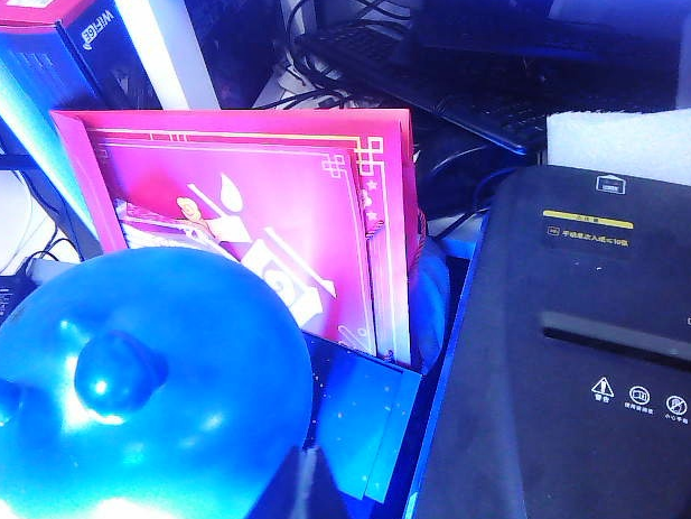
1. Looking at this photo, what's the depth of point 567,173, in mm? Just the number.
451
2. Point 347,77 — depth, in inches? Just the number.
31.6
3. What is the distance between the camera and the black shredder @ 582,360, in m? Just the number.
0.337
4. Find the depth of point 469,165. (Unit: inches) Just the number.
24.9
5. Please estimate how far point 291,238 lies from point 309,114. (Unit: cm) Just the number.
12.3
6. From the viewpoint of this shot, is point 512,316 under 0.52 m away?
Yes.
